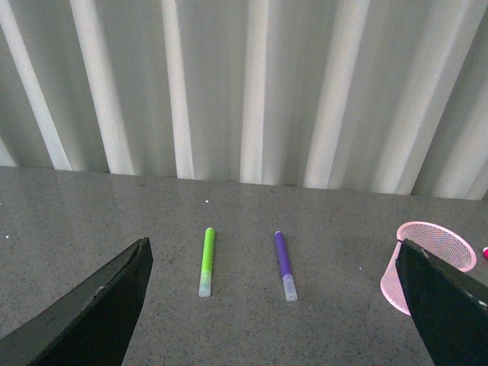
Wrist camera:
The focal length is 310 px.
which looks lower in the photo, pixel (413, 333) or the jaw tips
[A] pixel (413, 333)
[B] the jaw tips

A

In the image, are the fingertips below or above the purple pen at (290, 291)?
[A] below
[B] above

B

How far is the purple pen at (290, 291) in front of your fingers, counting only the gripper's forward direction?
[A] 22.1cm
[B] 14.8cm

A

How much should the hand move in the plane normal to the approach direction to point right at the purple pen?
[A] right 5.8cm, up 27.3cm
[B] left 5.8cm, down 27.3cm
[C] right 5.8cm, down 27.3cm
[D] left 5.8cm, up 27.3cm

C

